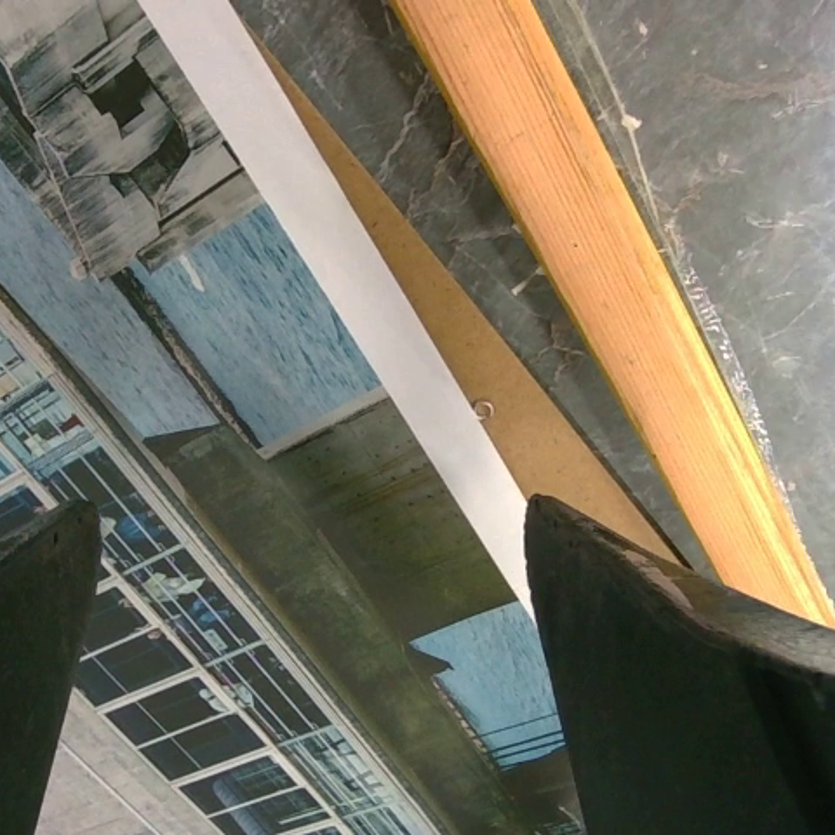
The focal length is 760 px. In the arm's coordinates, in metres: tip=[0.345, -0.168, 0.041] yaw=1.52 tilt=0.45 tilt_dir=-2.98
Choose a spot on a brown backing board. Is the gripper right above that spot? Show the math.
Brown backing board: pixel (540, 449)
Going straight down, the gripper lands at: (319, 454)
Error right in the picture ≈ 0.050 m
Error up in the picture ≈ 0.003 m
Picture right, in the arm's axes = (cos(yaw), sin(yaw)) = (cos(1.52), sin(1.52)) = (0.051, 0.999)
Picture up, in the arm's axes = (-sin(yaw), cos(yaw)) = (-0.999, 0.051)
Move = error right * picture right + error up * picture up = 0.050 * (0.051, 0.999) + 0.003 * (-0.999, 0.051) = (0.000, 0.050) m
New position = tip + move = (0.345, -0.168) + (0.000, 0.050) = (0.345, -0.118) m
Length of the move = sqrt(0.000^2 + 0.050^2) = 0.050 m
Lined up (within 0.02 m)? 0.050 >= 0.02, so no
